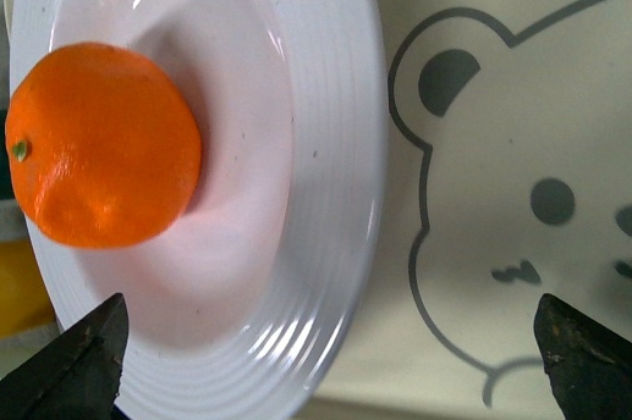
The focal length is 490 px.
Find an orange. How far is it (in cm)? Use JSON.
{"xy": [104, 139], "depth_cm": 15.2}
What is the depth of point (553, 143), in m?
0.099
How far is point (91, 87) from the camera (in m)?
0.153
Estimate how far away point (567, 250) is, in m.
0.099
